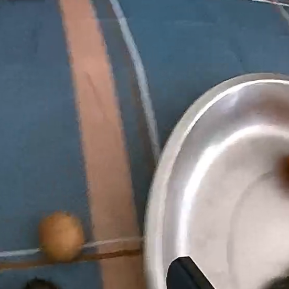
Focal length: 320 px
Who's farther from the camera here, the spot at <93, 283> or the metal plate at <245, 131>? the metal plate at <245, 131>
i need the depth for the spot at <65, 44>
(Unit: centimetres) 22.8 cm
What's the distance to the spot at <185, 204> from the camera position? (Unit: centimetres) 19.0 cm
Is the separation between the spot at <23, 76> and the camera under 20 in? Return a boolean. true
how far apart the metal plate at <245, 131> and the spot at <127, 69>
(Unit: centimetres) 9.4 cm
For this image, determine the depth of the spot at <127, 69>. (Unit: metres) 0.225 m
